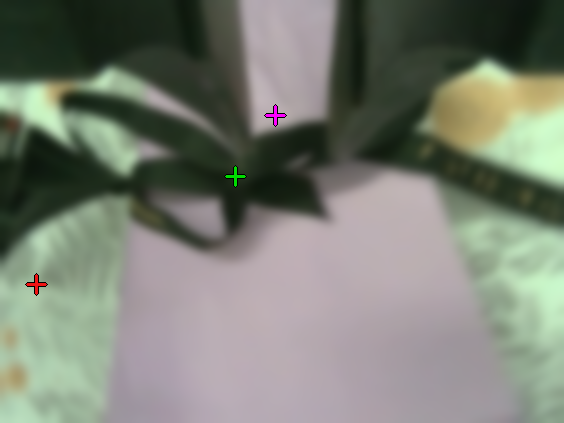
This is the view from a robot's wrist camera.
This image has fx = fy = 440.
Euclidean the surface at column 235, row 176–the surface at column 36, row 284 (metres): 0.270
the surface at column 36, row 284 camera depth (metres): 0.429
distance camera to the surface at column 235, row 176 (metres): 0.280
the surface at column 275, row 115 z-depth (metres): 0.285
